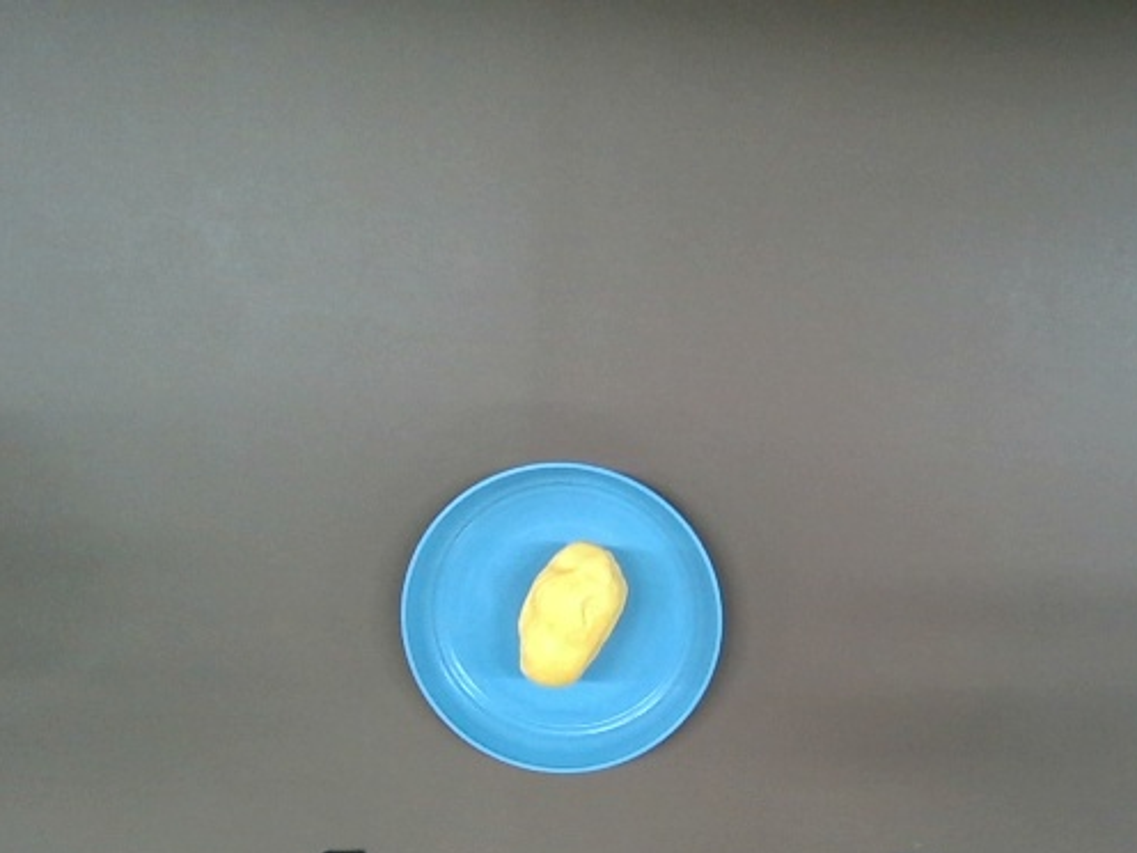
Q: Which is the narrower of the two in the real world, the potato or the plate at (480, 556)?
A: the potato
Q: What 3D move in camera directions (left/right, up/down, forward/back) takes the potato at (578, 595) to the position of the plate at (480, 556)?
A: 7 centimeters to the left; 2 centimeters up; 5 centimeters forward
